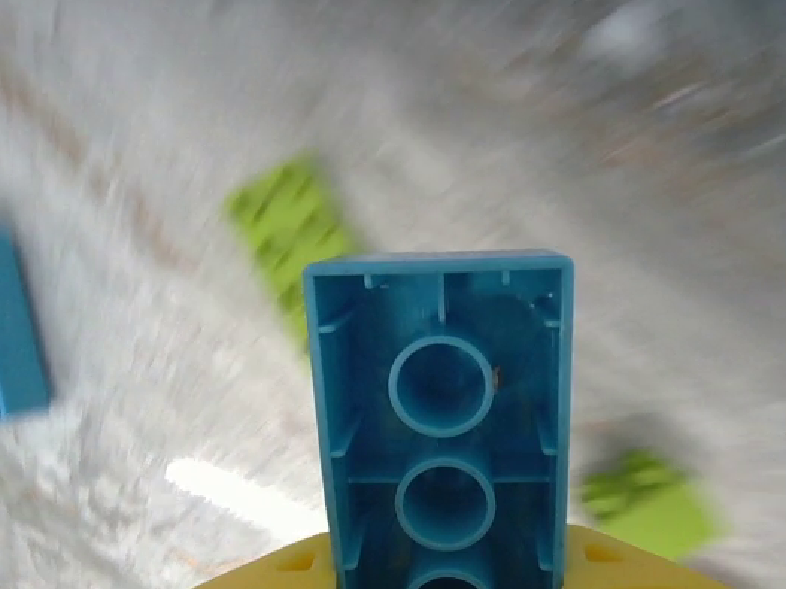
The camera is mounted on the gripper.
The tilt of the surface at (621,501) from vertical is 15 deg.
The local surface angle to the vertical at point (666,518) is 89 deg.
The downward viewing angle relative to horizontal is 82 deg.
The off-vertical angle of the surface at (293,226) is 88 deg.
